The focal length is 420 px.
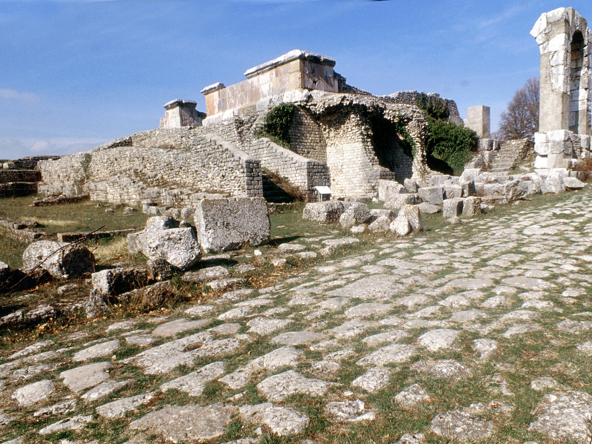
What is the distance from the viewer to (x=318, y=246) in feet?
24.4

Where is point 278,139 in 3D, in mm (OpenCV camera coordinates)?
(-711, -3447, 17510)

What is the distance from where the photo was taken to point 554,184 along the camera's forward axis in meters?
11.9

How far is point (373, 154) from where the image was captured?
1725 cm

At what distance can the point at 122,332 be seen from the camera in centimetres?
410

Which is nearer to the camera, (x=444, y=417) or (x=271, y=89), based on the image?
(x=444, y=417)

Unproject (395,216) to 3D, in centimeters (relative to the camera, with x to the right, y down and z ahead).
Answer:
(222, -11, 926)

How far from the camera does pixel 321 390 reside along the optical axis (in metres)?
2.54

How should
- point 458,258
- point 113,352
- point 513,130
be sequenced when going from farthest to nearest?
point 513,130 → point 458,258 → point 113,352

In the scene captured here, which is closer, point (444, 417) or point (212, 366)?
point (444, 417)

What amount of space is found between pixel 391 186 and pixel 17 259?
10.4 meters

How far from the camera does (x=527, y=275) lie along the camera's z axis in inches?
178

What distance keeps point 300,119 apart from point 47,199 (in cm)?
1179

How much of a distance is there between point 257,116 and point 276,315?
14911 millimetres

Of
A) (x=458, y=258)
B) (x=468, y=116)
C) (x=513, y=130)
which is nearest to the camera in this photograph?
(x=458, y=258)

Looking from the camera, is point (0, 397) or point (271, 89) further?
point (271, 89)

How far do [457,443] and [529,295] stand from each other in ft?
7.80

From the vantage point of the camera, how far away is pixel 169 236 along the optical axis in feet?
19.3

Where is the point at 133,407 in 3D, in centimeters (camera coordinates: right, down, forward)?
(-97, 111, 254)

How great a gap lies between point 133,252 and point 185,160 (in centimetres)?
1034

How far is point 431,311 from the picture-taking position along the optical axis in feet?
12.2

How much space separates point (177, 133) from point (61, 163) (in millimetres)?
8914

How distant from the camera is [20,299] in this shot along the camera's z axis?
16.7ft
